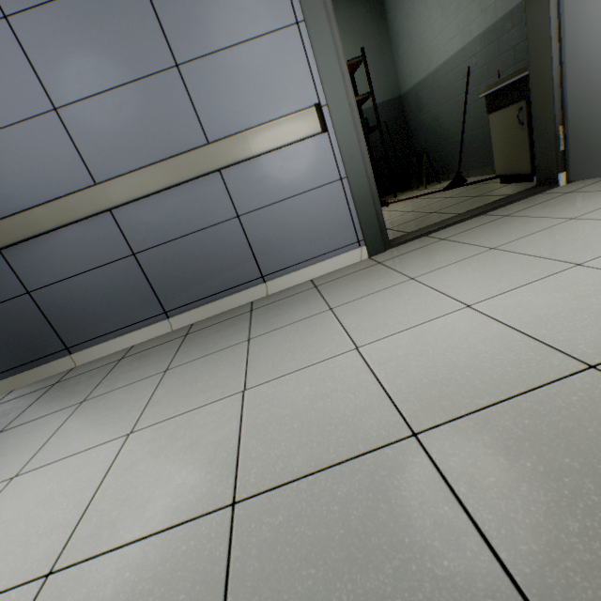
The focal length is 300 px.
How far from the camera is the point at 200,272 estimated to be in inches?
91.1

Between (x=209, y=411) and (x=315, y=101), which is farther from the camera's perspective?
(x=315, y=101)

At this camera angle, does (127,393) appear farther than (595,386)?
Yes

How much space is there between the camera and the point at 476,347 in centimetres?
101

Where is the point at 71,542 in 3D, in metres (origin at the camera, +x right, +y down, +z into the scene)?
(-0.64, 0.67, 0.84)

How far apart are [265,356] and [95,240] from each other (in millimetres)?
1629

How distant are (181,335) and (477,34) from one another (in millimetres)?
4730

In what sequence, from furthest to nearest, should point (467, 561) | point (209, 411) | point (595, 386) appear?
1. point (209, 411)
2. point (595, 386)
3. point (467, 561)

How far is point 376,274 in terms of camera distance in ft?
6.56

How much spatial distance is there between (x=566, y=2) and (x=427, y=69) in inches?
121

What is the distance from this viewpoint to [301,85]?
2.03m

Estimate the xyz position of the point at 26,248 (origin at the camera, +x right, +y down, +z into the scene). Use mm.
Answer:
(-1925, -367, 2113)

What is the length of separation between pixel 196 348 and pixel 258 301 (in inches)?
25.0

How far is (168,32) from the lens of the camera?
1.85 metres

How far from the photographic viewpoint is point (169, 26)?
1.85 meters

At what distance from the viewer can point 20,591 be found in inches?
29.6

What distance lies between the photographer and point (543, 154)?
8.15 feet

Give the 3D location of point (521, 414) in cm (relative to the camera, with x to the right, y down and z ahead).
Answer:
(54, 28, 73)

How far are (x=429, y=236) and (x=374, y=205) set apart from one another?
20.8 inches

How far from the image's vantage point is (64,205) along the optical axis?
6.59 feet

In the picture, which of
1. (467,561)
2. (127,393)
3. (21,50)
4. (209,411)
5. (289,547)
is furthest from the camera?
(21,50)

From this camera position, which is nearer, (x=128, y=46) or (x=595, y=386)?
(x=595, y=386)

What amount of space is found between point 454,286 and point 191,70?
207 cm
